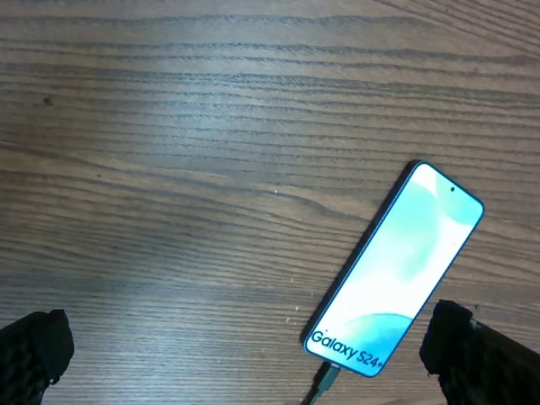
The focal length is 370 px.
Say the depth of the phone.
about 0.256 m
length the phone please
about 0.155 m
